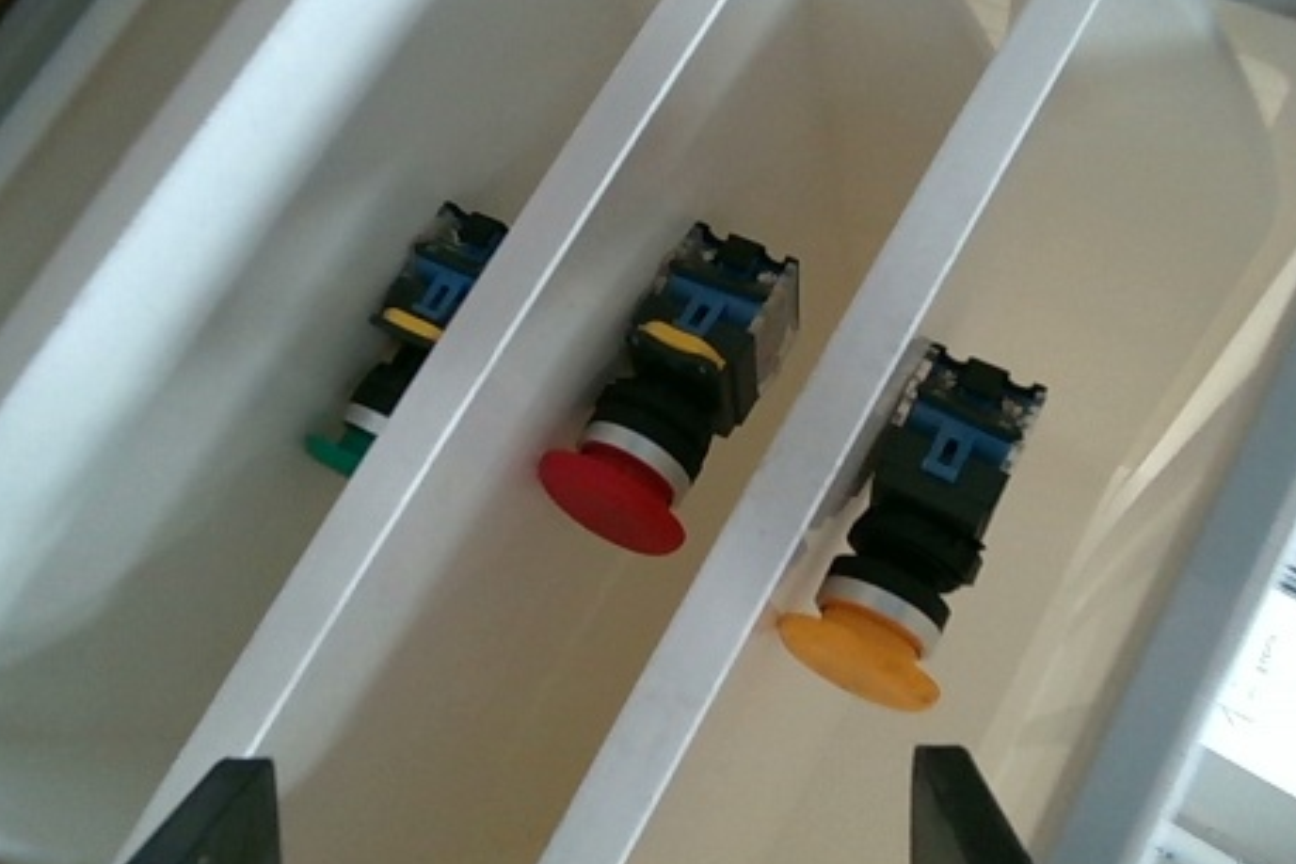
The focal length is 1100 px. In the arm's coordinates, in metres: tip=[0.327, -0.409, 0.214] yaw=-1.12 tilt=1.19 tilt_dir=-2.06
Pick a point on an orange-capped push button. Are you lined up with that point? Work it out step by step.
Orange-capped push button: at (899, 537)
Where the gripper would land if lowered vertically: (42, 384)
Offset right in the image: about 0.092 m
Offset up in the image: about -0.056 m
Image right, in the arm's axes = (cos(yaw), sin(yaw)) = (cos(-1.12), sin(-1.12)) = (0.436, -0.900)
Image up, in the arm's axes = (-sin(yaw), cos(yaw)) = (0.900, 0.436)
Move = offset right * image right + offset up * image up = 0.092 * (0.436, -0.900) + (-0.056) * (0.900, 0.436) = (-0.010, -0.107) m
Goal = tip + move = (0.327, -0.409) + (-0.010, -0.107) = (0.317, -0.516) m
Length of the move = sqrt((-0.010)^2 + (-0.107)^2) = 0.107 m
Lined up (within 0.02 m)? 0.107 >= 0.02, so no
